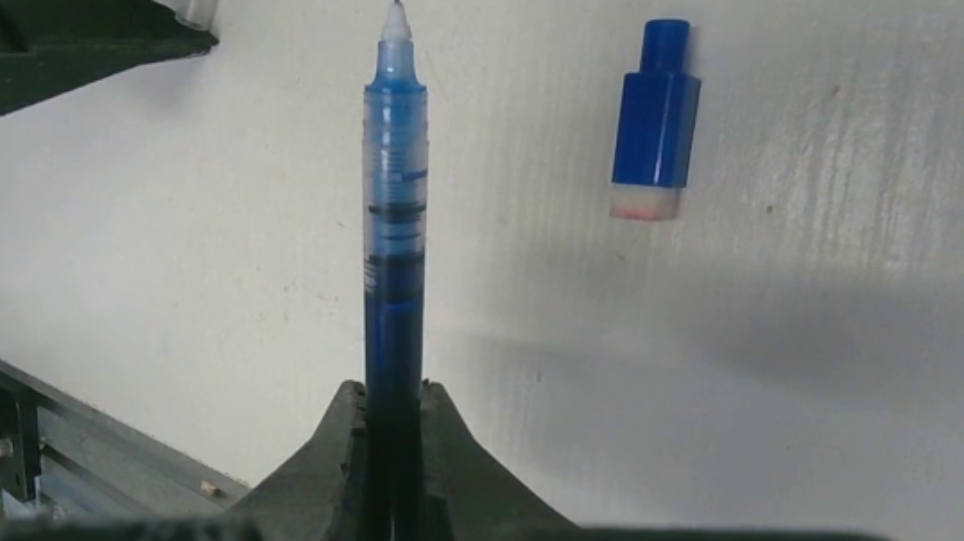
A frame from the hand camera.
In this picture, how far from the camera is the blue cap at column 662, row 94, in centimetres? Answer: 14.0 cm
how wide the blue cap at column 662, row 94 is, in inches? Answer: 0.6 in
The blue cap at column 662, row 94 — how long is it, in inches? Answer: 1.3 in
